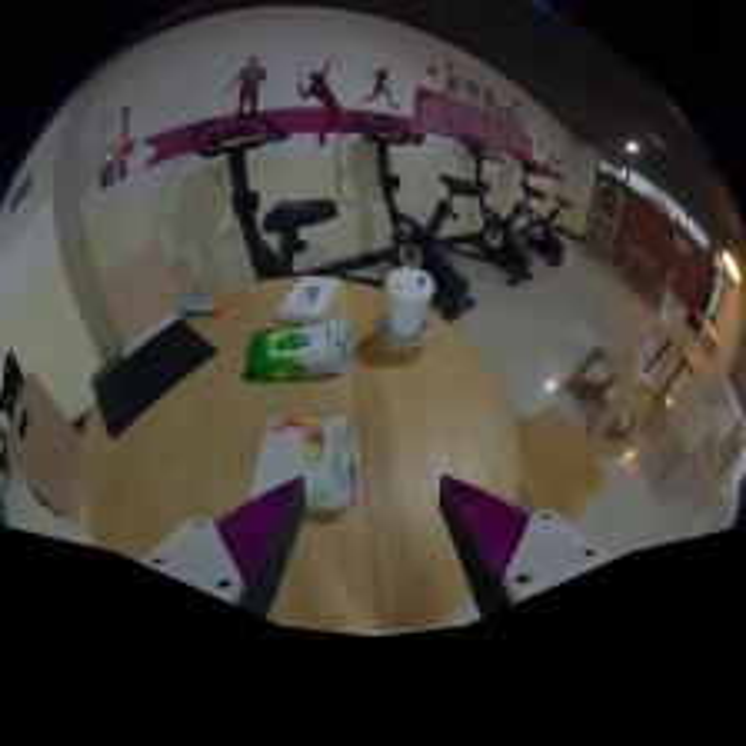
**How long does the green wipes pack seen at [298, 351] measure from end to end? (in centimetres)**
Lengthwise, the green wipes pack seen at [298, 351] comes in at around 19.3 centimetres.

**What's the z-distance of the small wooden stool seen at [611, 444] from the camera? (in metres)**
The small wooden stool seen at [611, 444] lies at roughly 1.232 metres from the camera.

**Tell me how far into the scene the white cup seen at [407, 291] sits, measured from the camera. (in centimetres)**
The white cup seen at [407, 291] appears at a camera distance of 49.5 centimetres.

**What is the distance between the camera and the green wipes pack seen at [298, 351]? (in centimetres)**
Relative to the camera, the green wipes pack seen at [298, 351] sits at a depth of 52.2 centimetres.

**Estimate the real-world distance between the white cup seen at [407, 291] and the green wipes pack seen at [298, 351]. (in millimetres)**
Taking depth into account, the white cup seen at [407, 291] and the green wipes pack seen at [298, 351] are 225 millimetres apart.

